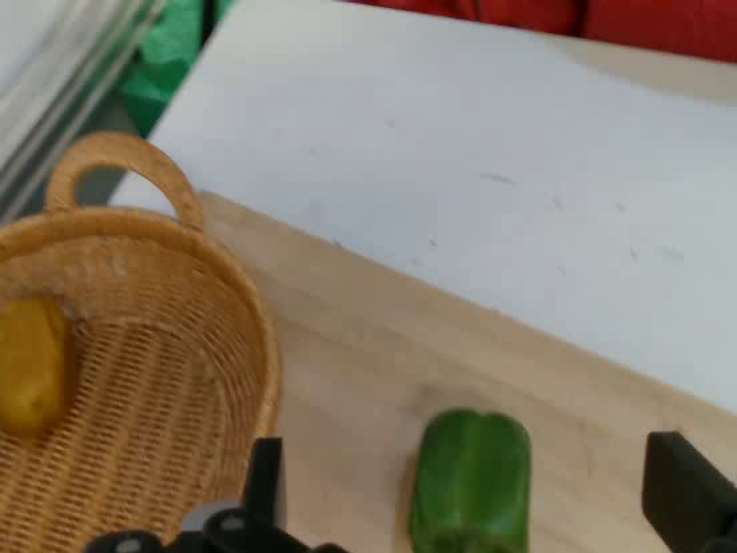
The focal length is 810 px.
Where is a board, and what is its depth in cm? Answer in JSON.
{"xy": [338, 376], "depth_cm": 53.0}
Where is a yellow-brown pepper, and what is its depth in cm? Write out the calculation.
Location: (26, 365)
Edges: (30, 298), (30, 437)
Size in pixels = 437 - 298 = 139 px
Physical size ≈ 8.8 cm
Distance = focal length * physical size / size in pixels = 810 * 8.8 / 139 = 51.3 cm
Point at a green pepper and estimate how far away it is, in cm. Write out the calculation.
Location: (471, 493)
Edges: (411, 490), (528, 495)
Size in pixels = sqrt((528 - 411)^2 + (495 - 490)^2) = 117 px
Physical size ≈ 5.9 cm
Distance = focal length * physical size / size in pixels = 810 * 5.9 / 117 = 40.8 cm
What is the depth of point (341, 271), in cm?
57.4
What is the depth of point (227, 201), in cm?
62.0
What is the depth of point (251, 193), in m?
0.645
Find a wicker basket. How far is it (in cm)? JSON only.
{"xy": [148, 402], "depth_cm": 53.3}
